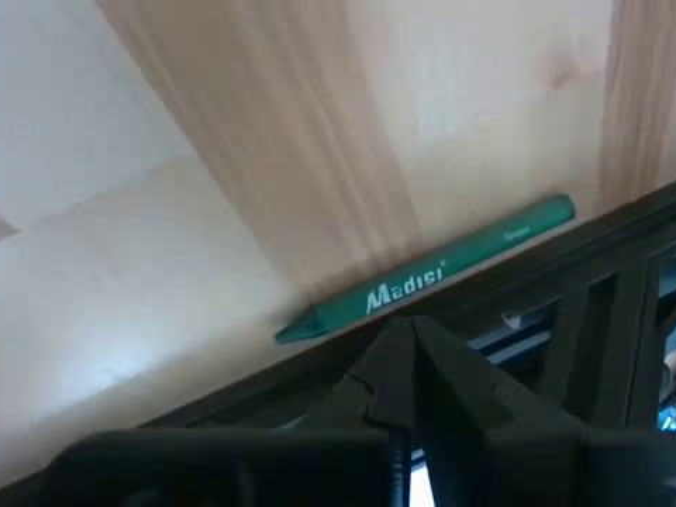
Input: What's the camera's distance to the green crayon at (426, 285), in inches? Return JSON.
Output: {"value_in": 5.0}
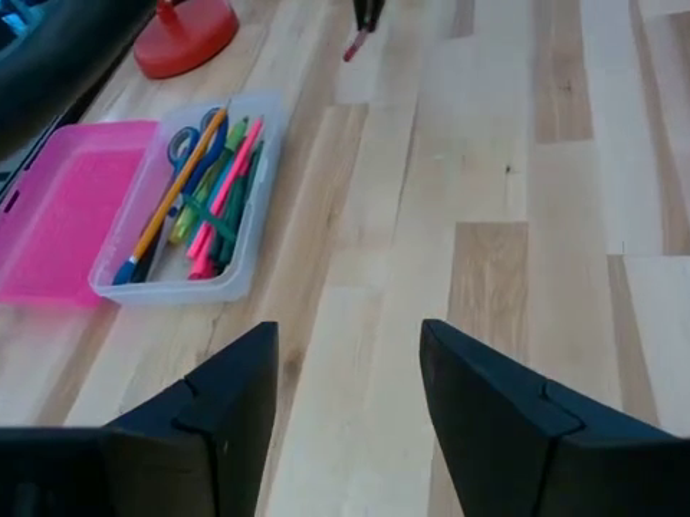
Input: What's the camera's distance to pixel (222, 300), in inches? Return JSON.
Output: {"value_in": 13.7}
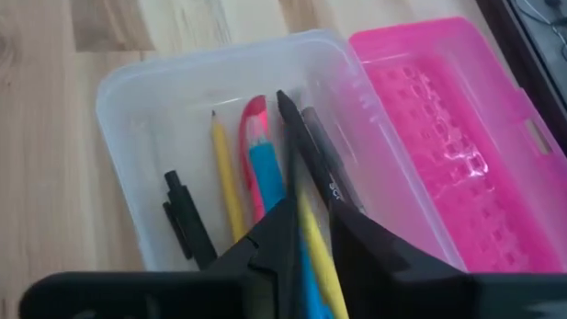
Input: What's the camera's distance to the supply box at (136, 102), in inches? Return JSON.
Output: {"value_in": 5.6}
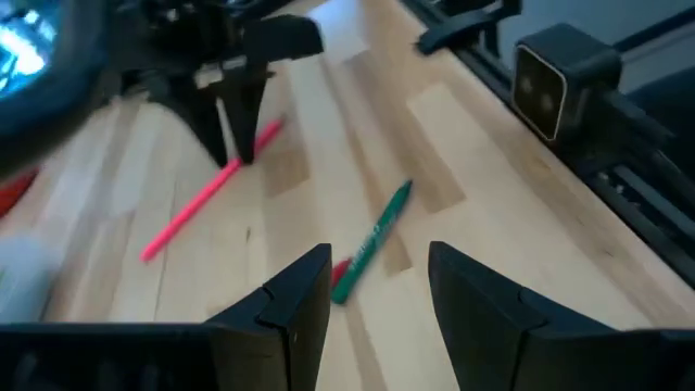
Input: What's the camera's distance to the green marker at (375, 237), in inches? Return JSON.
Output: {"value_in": 8.3}
